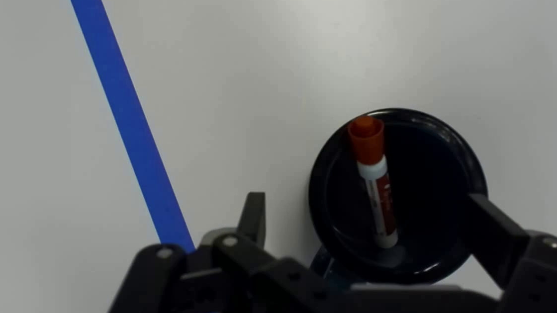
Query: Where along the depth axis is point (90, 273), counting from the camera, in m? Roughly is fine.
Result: roughly 0.30 meters
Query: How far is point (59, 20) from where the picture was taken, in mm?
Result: roughly 316 millimeters
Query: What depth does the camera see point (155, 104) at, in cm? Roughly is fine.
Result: roughly 31 centimeters
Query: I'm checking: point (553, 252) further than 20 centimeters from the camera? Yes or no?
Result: no
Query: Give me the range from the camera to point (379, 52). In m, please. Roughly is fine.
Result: roughly 0.31 meters
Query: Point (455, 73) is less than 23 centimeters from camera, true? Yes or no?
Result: no
